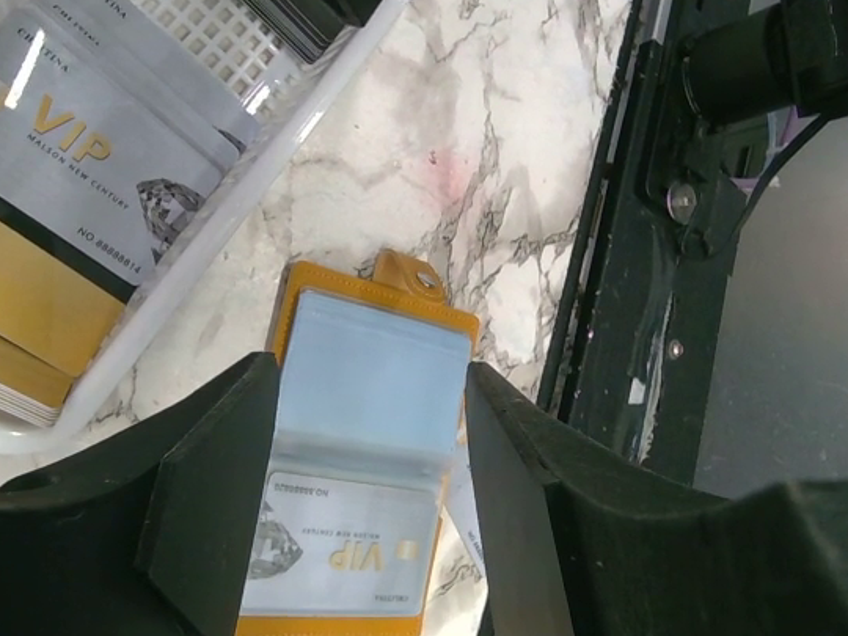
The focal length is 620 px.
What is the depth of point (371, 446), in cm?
27.4
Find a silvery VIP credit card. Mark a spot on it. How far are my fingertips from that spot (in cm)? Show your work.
Where the fingertips would meet: at (365, 378), depth: about 14.9 cm
Silvery VIP credit card: at (344, 548), depth: about 26.7 cm
Ahead = object depth - fingertip depth = 26.7 - 14.9 = 11.8 cm
Right of the fingertips: about -1.4 cm
Down from the fingertips: about 8.9 cm
Total distance = sqrt(ahead^2 + right^2 + down^2) = sqrt(11.8^2 + (-1.4)^2 + 8.9^2) = 14.8 cm
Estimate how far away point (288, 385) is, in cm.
25.6
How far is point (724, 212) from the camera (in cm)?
42.8
